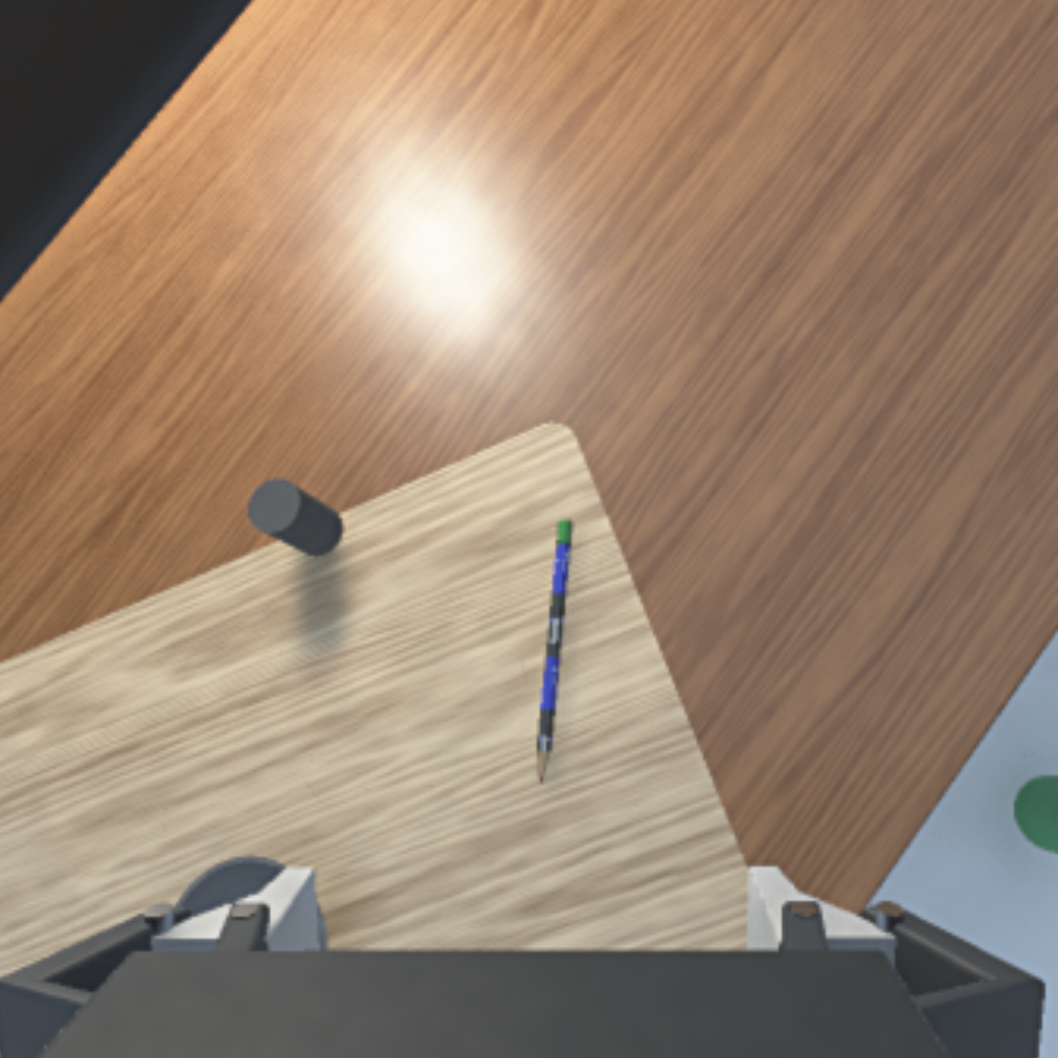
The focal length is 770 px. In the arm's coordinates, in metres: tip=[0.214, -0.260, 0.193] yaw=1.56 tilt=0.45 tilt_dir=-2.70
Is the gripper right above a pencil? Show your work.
Pencil: at (554, 645)
Going straight down, the gripper lands at: (660, 830)
Offset right in the image ≈ -0.054 m
Offset up in the image ≈ 0.096 m
Image right, in the arm's axes = (cos(yaw), sin(yaw)) = (cos(1.56), sin(1.56)) = (0.011, 1.000)
Image up, in the arm's axes = (-sin(yaw), cos(yaw)) = (-1.000, 0.011)
Move = offset right × image right + offset up × image up = -0.054 × (0.011, 1.000) + 0.096 × (-1.000, 0.011) = (-0.097, -0.053) m
Target = tip + move = (0.214, -0.260) + (-0.097, -0.053) = (0.117, -0.313) m
Length of the move = √((-0.097)² + (-0.053)²) = 0.111 m
Lined up (within 0.02 m)? 0.111 ≥ 0.02, so no
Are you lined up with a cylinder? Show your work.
Cylinder: at (293, 516)
Going straight down, the gripper lands at: (660, 830)
Offset right in the image ≈ -0.193 m
Offset up in the image ≈ 0.165 m
Image right, in the arm's axes = (cos(yaw), sin(yaw)) = (cos(1.56), sin(1.56)) = (0.011, 1.000)
Image up, in the arm's axes = (-sin(yaw), cos(yaw)) = (-1.000, 0.011)
Move = offset right × image right + offset up × image up = -0.193 × (0.011, 1.000) + 0.165 × (-1.000, 0.011) = (-0.167, -0.191) m
Target = tip + move = (0.214, -0.260) + (-0.167, -0.191) = (0.047, -0.451) m
Length of the move = √((-0.167)² + (-0.191)²) = 0.254 m
Lined up (within 0.02 m)? 0.254 ≥ 0.02, so no
